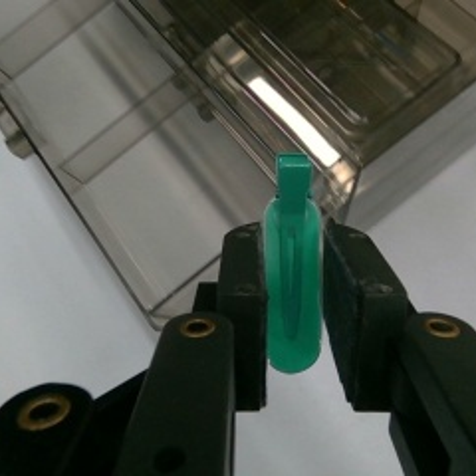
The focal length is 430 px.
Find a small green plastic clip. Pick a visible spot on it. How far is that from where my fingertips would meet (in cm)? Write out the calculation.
Where the fingertips would meet: at (293, 262), depth ≈ 11.2 cm
Small green plastic clip: at (294, 288), depth ≈ 9.7 cm
Forward = object depth - fingertip depth = 9.7 - 11.2 = -1.5 cm
Right of the fingertips ≈ -0.1 cm
Down from the fingertips ≈ 0.5 cm
Total distance = √(forward² + right² + down²) = √((-1.5)² + (-0.1)² + 0.5²) = 1.6 cm
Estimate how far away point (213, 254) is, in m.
0.236
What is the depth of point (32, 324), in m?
0.237
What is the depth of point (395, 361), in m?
0.076
